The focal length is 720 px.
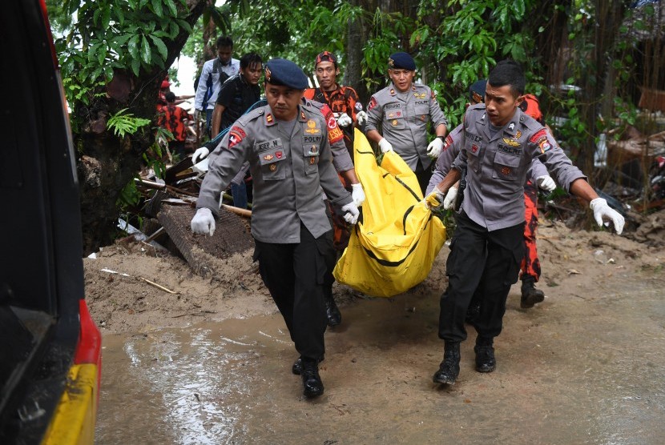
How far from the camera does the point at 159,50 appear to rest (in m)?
5.41

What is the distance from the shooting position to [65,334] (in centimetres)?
231

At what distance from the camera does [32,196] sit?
90.9 inches

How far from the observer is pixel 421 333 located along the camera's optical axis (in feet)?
16.3

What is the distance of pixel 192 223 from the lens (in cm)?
358

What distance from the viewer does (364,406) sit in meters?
3.81

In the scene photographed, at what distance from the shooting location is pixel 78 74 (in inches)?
224

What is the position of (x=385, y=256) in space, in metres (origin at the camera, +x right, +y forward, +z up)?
(0.31, 4.24, -0.20)

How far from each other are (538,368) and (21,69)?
3308 mm

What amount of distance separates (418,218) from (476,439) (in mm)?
1510

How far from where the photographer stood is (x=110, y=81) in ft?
18.6

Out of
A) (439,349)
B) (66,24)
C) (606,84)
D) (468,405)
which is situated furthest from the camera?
(606,84)

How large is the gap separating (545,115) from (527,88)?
0.43 m

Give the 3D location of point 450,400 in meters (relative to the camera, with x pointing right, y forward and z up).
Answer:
(0.64, 3.87, -0.96)

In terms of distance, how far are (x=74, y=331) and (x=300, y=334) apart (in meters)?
1.69

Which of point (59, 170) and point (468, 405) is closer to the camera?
point (59, 170)

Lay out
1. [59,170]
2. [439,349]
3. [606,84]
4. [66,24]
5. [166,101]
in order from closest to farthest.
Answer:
1. [59,170]
2. [439,349]
3. [66,24]
4. [606,84]
5. [166,101]

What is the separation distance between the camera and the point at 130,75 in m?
5.86

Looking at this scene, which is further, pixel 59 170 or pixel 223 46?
pixel 223 46

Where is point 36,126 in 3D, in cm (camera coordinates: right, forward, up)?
(-93, 227, 30)

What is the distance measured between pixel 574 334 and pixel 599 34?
419 cm

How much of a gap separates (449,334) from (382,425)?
720 mm
